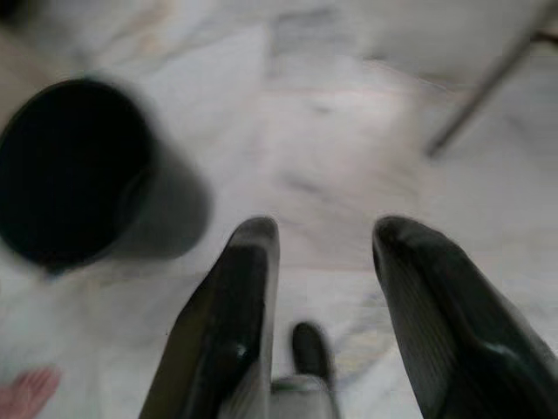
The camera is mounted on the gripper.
- pixel column 177, row 118 distance from lens: 820 mm
- straight-line distance pixel column 232, row 51 to pixel column 17, row 379: 866 mm
- distance camera to pixel column 366, row 28: 819 mm
- Distance (pixel column 140, row 58, pixel column 309, row 234): 584 mm
